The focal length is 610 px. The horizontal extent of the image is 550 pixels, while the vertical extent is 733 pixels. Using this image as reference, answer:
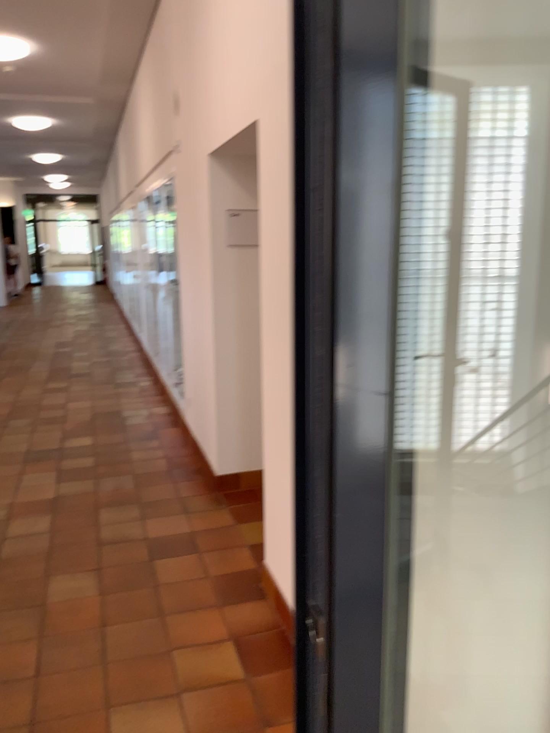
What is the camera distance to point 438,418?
45.6 inches

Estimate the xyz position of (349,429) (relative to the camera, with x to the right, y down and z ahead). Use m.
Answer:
(0.08, 0.07, 0.64)

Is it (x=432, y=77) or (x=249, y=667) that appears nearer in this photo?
(x=432, y=77)

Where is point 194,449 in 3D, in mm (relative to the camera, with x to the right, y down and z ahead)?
(-599, 691, 4660)

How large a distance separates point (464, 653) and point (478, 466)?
1.48 ft

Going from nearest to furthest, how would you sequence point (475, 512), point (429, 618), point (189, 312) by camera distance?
point (475, 512), point (429, 618), point (189, 312)

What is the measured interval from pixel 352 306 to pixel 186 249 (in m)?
3.46

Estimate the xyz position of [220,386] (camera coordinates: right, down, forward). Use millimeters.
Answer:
(-333, 176, 3844)

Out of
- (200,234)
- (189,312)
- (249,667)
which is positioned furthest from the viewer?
(189,312)

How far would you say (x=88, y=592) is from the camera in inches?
113

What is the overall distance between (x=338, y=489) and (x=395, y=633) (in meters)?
0.15

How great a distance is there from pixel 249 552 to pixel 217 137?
210cm

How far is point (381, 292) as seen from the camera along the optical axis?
0.61 metres

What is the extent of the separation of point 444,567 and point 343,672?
835mm

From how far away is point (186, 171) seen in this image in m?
3.82

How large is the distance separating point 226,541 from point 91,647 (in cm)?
98

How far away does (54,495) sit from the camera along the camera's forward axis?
3.94 metres

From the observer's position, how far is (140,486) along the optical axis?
4027 mm

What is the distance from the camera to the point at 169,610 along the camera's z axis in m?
2.73

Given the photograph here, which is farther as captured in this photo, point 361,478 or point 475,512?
point 475,512

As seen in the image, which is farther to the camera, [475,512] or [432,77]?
[475,512]

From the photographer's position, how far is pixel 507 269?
3.65 ft

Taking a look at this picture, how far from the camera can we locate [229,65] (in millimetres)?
2684
